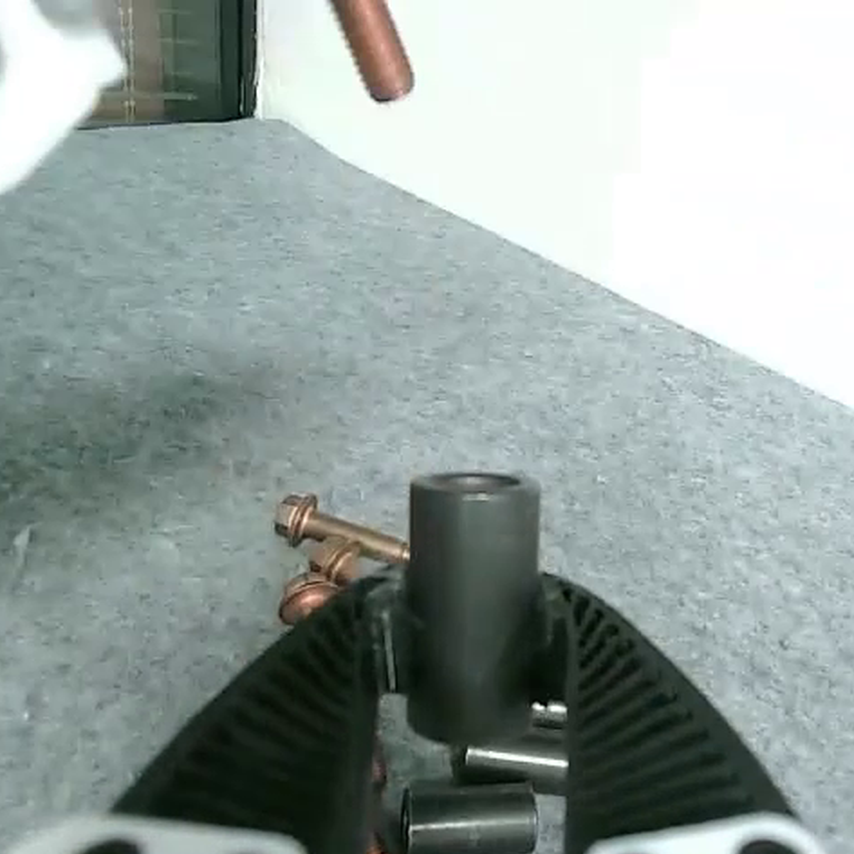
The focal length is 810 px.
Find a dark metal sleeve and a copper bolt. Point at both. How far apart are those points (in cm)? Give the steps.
Dark metal sleeve: pixel (450, 822), depth ≈ 20.7 cm
Copper bolt: pixel (302, 522), depth ≈ 28.9 cm
Difference in the image plane ≈ 8.9 cm
Depth difference = 28.9 - 20.7 = 8.2 cm
Distance = √(difference in the image plane² + depth difference²) = √(8.9² + 8.2²) = 12.1 cm
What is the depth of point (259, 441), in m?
0.34
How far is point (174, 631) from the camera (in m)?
0.25
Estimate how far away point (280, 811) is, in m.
0.08
